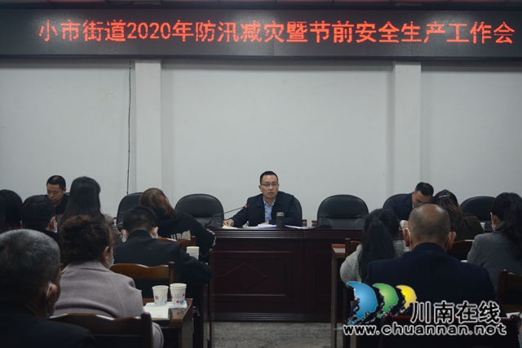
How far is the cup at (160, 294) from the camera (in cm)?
337.0
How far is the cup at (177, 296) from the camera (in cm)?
335.0
